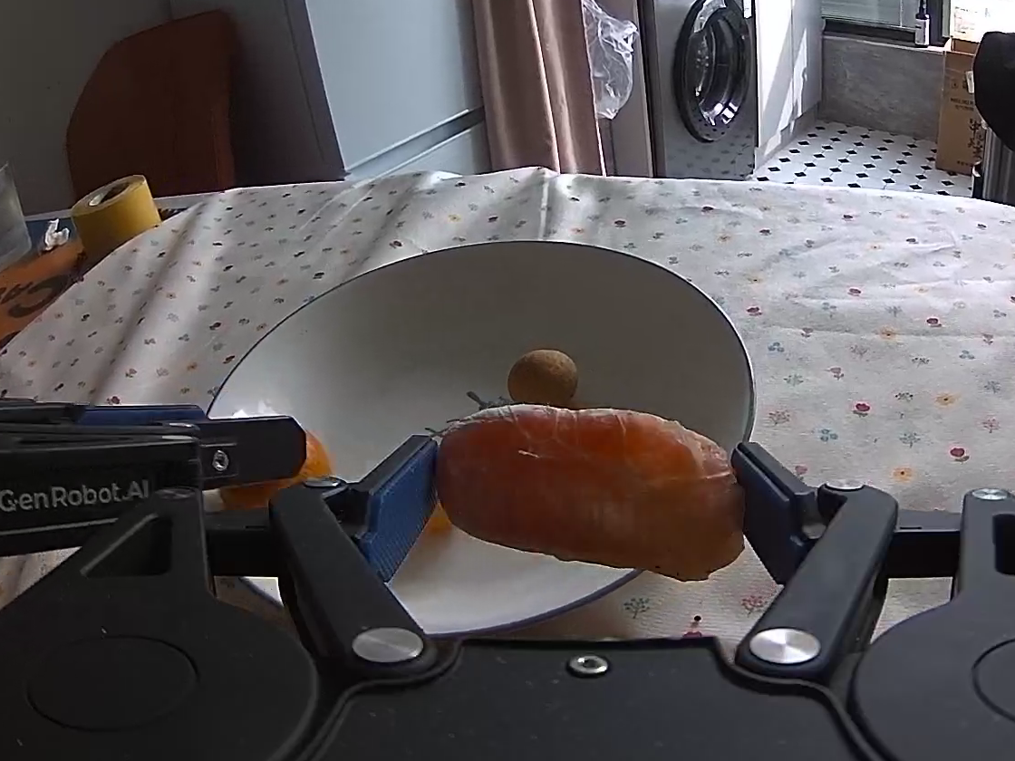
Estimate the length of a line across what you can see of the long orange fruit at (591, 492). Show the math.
Physical size: about 3.1 cm
Endpoints: (579, 560), (606, 409)
Apparent size = sqrt((606 - 579)^2 + (560 - 409)^2) = 153 px
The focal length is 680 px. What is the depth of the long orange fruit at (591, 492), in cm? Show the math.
Depth = focal length * physical size / apparent size = 680 * 3.1 / 153 = 13.8 cm
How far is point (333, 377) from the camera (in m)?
0.278
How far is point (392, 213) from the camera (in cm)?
45.1
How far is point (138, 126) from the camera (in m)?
0.970
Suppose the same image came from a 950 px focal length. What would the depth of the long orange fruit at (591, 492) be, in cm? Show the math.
Depth = focal length * physical size / apparent size = 950 * 3.1 / 153 = 19.2 cm
